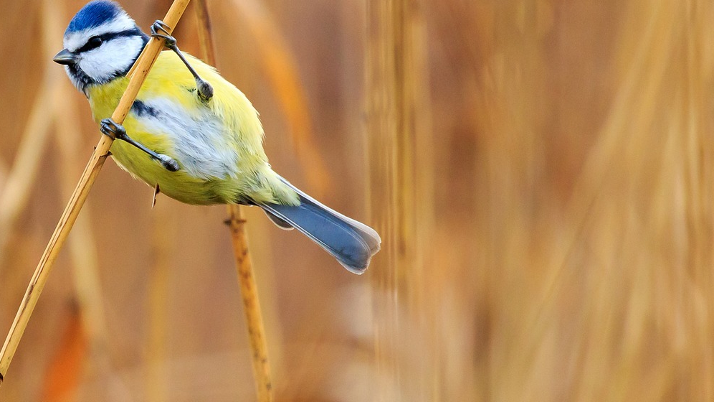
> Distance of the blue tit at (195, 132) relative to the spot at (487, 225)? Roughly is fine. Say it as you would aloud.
five inches
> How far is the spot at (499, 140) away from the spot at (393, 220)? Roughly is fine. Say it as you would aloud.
four inches
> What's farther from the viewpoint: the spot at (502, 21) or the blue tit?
the spot at (502, 21)
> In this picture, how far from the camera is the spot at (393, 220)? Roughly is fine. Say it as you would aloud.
thirteen inches
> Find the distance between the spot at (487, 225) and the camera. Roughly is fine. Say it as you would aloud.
sixteen inches
